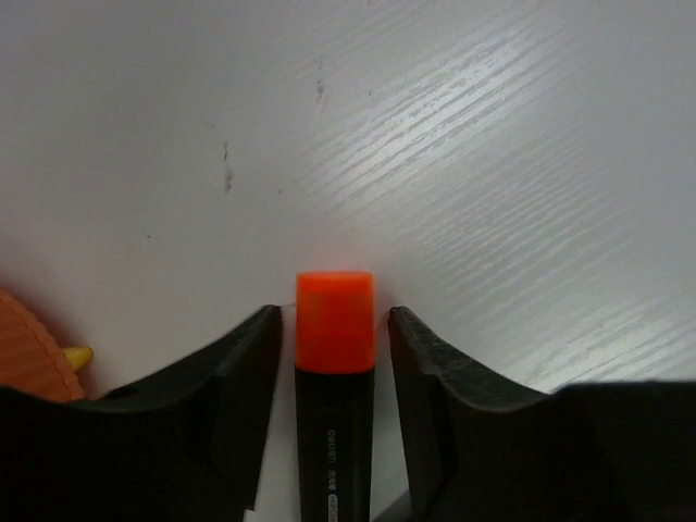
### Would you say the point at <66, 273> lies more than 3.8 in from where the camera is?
Yes

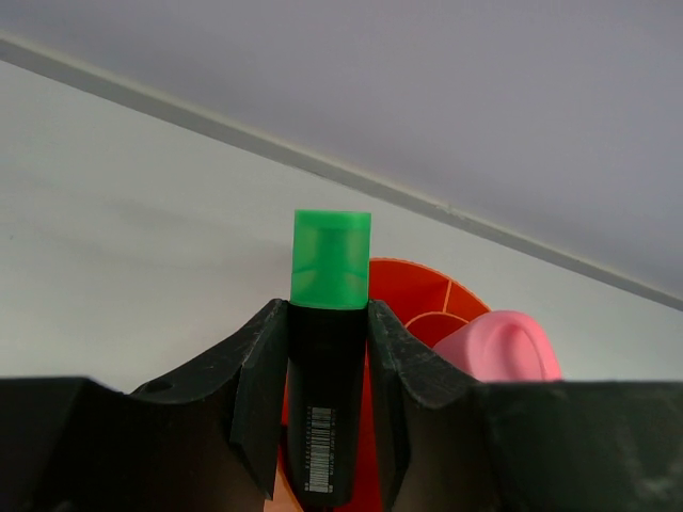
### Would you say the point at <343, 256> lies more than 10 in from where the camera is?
No

